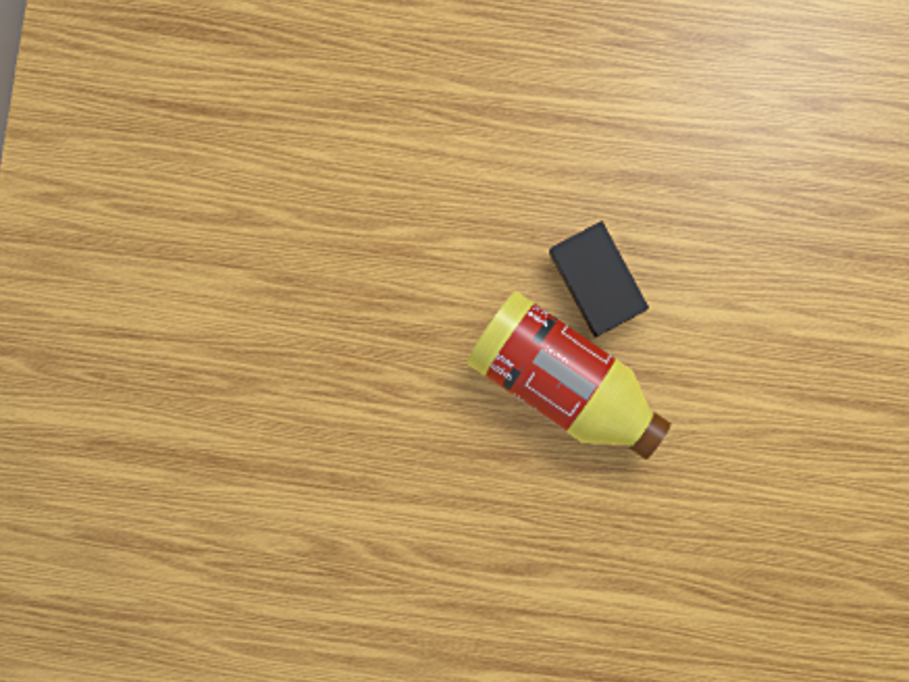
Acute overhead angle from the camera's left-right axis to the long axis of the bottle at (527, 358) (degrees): 35
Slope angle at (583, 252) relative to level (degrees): 0
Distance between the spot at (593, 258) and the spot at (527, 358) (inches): 3.5
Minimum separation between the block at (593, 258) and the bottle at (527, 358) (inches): 0.3
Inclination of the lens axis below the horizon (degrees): 84
